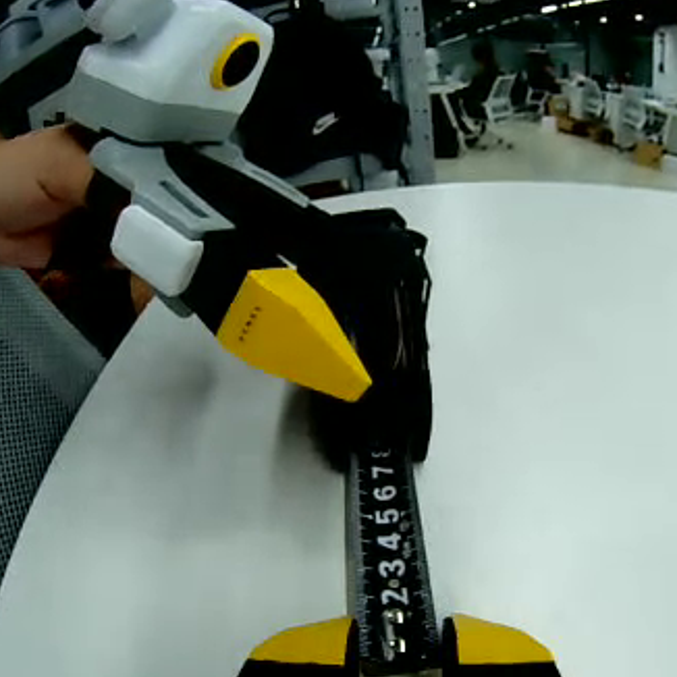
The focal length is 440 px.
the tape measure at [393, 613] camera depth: 11.2 cm.
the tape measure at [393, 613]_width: 2.3 cm.
